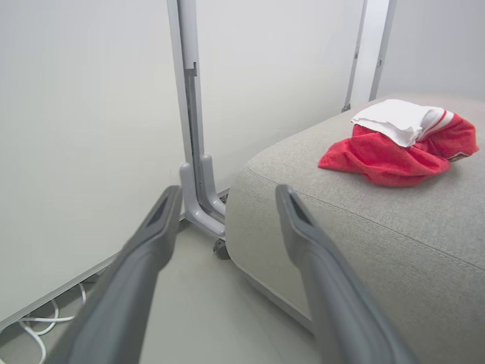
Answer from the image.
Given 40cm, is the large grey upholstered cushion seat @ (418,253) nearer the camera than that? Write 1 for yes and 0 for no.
1
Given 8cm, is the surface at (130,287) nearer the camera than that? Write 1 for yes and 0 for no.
1
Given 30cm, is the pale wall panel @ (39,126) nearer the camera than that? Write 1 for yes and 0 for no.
0
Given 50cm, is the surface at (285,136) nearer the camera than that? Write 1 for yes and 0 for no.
0
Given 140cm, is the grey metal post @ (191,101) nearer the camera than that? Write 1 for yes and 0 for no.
1
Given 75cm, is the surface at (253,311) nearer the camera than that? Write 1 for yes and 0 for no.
1
